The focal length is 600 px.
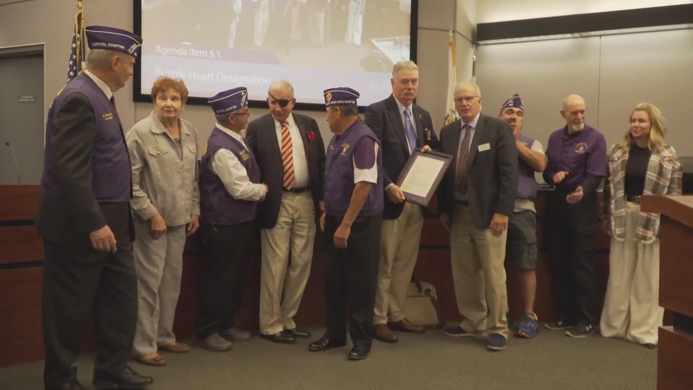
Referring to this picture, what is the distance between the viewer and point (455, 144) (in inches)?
151

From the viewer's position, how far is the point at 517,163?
12.1 ft

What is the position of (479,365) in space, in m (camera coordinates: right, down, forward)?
(0.73, 0.94, 3.32)

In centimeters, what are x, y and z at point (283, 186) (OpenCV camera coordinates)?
(-39, -5, 372)

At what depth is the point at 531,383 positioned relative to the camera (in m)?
3.03

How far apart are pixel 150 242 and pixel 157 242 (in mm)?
39

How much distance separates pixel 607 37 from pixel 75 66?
5142 millimetres

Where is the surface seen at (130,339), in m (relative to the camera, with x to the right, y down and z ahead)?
(-0.97, 0.65, 2.71)

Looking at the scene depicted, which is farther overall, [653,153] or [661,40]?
[661,40]

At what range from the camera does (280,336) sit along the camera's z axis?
3.73 m

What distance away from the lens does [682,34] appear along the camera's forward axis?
5.96 m

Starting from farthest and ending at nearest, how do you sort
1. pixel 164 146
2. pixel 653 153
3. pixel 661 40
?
pixel 661 40 → pixel 653 153 → pixel 164 146

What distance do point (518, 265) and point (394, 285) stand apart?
830mm

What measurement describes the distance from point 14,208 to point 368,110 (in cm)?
210

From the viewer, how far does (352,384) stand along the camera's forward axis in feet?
9.73

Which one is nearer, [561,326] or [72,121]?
[72,121]

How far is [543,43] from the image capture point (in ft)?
21.7

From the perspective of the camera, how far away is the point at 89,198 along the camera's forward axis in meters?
2.38

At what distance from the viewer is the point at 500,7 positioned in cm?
678

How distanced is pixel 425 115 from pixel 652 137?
4.73ft

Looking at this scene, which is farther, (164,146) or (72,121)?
(164,146)

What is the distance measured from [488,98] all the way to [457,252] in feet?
11.4

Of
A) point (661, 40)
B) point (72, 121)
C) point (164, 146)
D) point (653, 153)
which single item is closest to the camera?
point (72, 121)
